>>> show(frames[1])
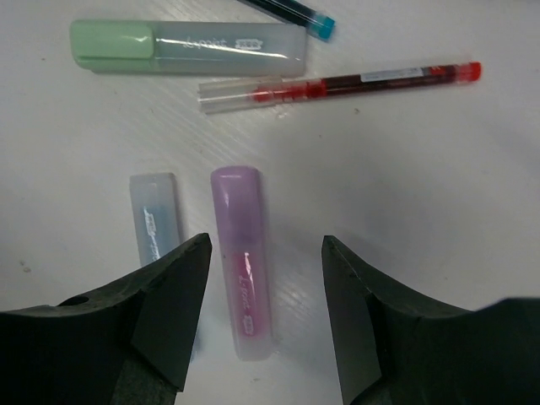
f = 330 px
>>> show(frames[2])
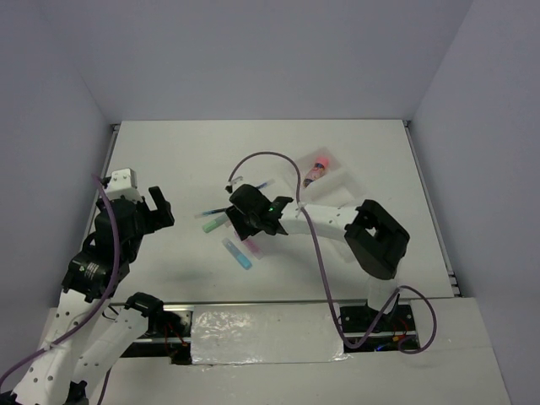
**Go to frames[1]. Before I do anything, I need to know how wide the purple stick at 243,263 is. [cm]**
2.5 cm

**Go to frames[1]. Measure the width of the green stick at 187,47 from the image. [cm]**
2.5 cm

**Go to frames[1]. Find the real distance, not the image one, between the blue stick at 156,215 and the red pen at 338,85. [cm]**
12.4 cm

